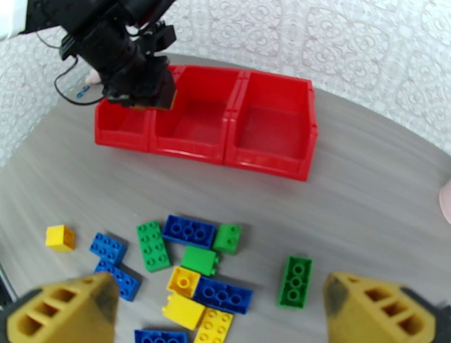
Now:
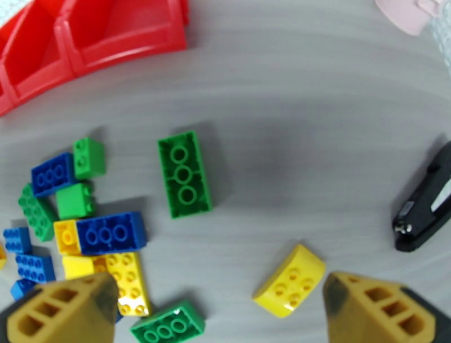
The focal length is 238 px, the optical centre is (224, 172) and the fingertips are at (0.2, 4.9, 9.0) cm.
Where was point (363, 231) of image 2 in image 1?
out of view
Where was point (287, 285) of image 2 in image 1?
out of view
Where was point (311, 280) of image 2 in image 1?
out of view
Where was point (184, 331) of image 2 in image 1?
out of view
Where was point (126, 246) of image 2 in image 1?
[235, 309]
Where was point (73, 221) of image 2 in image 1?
[197, 274]
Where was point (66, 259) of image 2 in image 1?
[175, 297]
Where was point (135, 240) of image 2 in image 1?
[246, 308]
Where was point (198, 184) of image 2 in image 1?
[302, 291]
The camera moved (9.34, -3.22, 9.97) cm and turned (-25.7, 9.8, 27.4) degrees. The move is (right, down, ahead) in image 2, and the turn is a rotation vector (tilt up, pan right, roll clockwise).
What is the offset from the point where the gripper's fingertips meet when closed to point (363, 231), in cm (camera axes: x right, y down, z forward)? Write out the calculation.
In image 1: out of view, so can't triangulate
Depth by eye ≈ 18.1 cm
Right of the camera ≈ 12.7 cm
Down from the camera ≈ 5.3 cm
Offset = (right, down, depth) − fingertips = (12.7, 5.3, 18.1) − (0.2, 4.9, 9.0) = (12.5, 0.4, 9.1) cm
Would the fingertips close on that exact spot? no
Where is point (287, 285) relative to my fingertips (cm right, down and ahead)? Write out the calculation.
In image 1: out of view, so can't triangulate
Depth by eye ≈ 16.2 cm
Right of the camera ≈ 4.9 cm
Down from the camera ≈ 8.7 cm
Offset = (right, down, depth) − fingertips = (4.9, 8.7, 16.2) − (0.2, 4.9, 9.0) = (4.7, 3.8, 7.2) cm
Would the fingertips close on that exact spot? no
